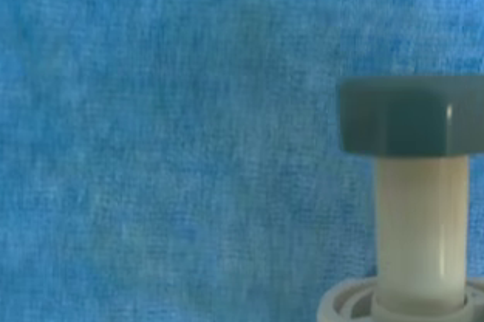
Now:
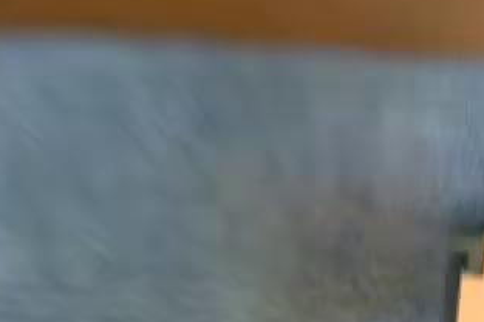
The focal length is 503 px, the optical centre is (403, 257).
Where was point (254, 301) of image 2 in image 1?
[295, 128]
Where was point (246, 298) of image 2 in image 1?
[287, 125]
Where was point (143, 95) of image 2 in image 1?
out of view
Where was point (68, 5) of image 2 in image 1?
out of view
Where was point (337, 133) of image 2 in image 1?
out of view
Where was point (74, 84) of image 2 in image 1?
out of view
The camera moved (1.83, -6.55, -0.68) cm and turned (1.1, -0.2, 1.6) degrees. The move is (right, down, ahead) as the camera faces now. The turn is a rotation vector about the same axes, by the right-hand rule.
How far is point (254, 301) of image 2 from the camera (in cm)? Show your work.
Match in image 1: (295, 128)
Lens distortion: small
With the camera's turn undone = (295, 128) rotated by (-1.1, 0.2, -1.6) degrees = (294, 141)
Disparity in y = 141 - 301 = -160 px
Pixels from centre = 141 - 257 = -116 px
Depth = (focal length * move down - pixels from centre * move ahead) / disparity = (503 * (-6.55) - (-116) * (-0.68)) / (-160) = (-3294.65 - 78.88) / (-160) = -3373.53 / (-160) = 21.1 cm
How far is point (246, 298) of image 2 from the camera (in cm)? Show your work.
Match in image 1: (287, 125)
Lens distortion: small
With the camera's turn undone = (287, 125) rotated by (-1.1, 0.2, -1.6) degrees = (286, 139)
Disparity in y = 139 - 298 = -159 px
Pixels from centre = 139 - 257 = -118 px
Depth = (focal length * move down - pixels from centre * move ahead) / disparity = (503 * (-6.55) - (-118) * (-0.68)) / (-159) = (-3294.65 - 80.24) / (-159) = -3374.89 / (-159) = 21.2 cm
